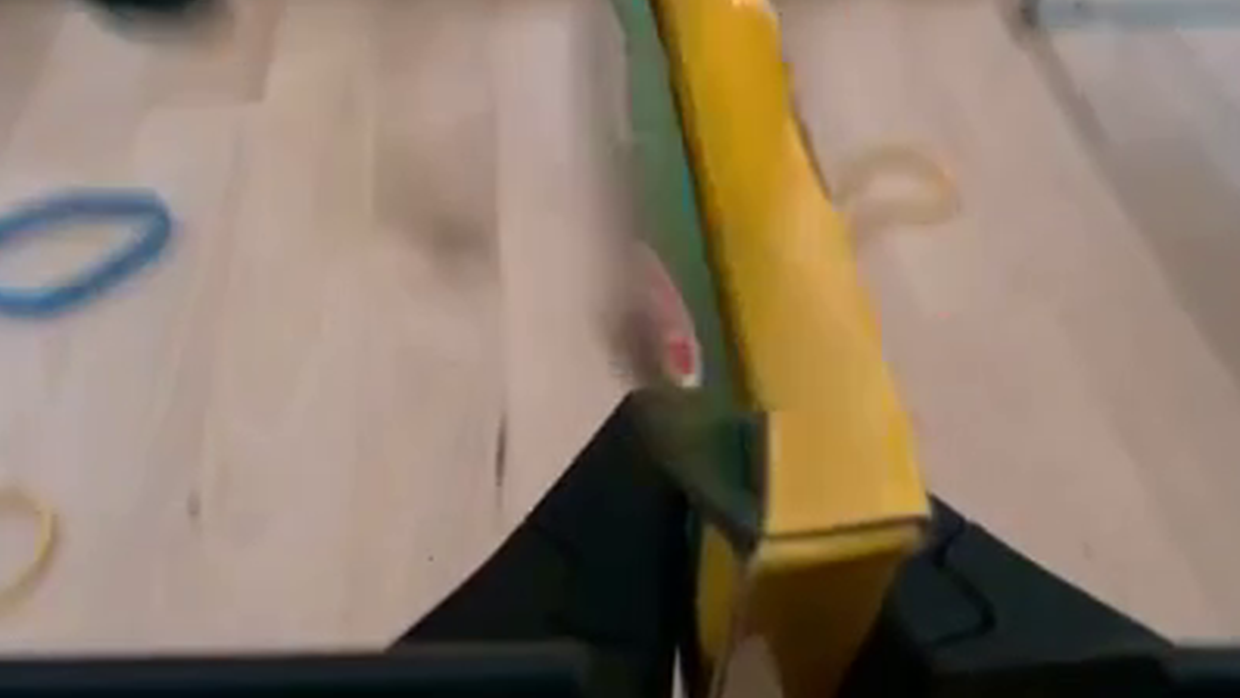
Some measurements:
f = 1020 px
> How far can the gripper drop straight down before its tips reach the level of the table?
The tips are 170 mm up.
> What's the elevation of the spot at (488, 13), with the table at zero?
Its height is 0 mm.
